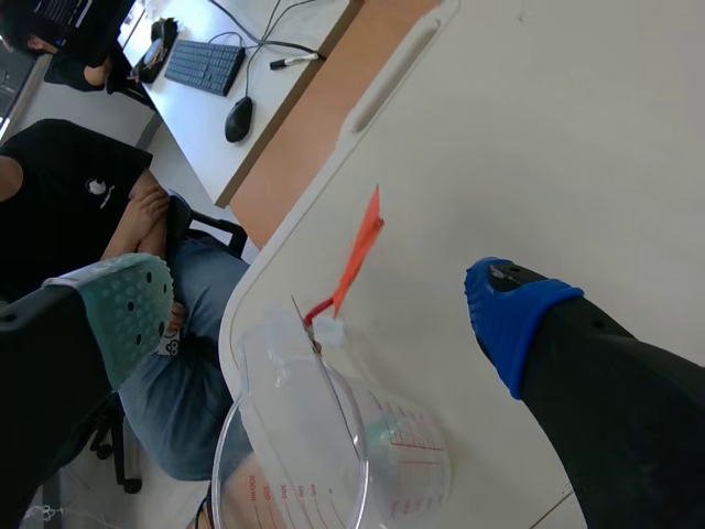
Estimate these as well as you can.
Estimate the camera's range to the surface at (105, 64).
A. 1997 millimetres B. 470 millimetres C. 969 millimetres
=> A.
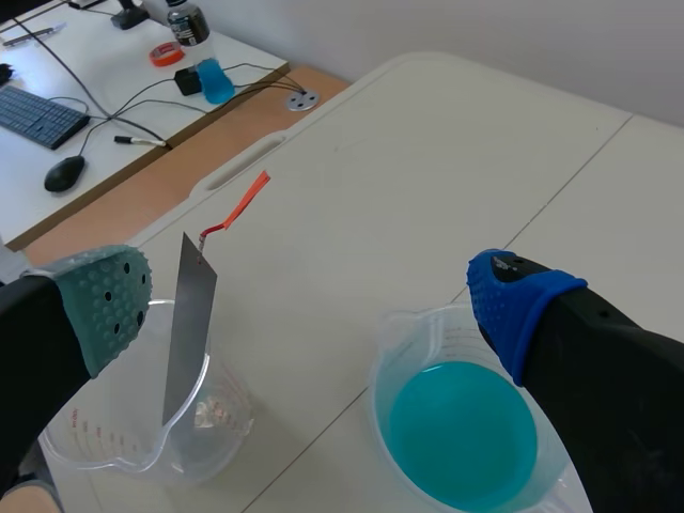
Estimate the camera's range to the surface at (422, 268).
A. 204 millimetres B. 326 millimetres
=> B.
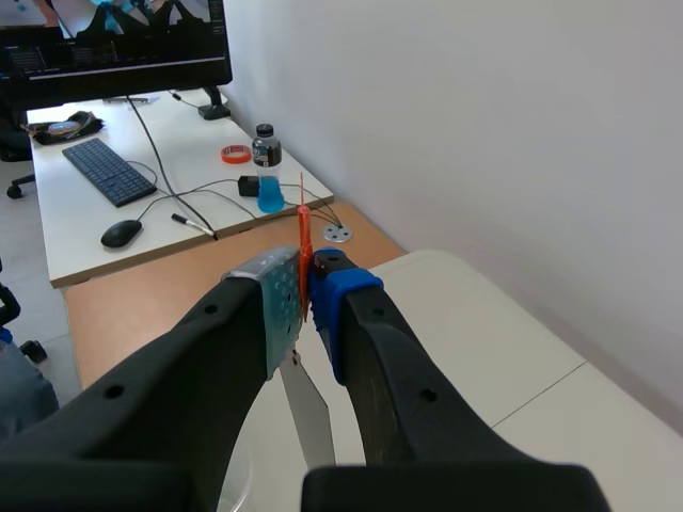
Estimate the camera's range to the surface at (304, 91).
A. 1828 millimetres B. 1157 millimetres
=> B.
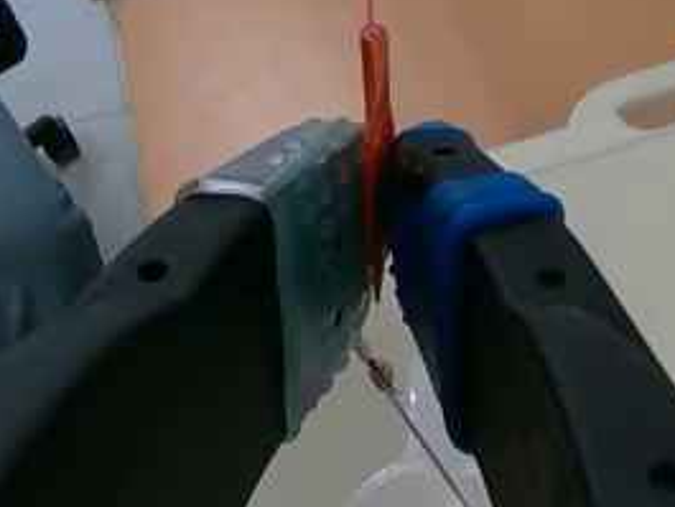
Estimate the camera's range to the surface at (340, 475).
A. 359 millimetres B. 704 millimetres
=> A.
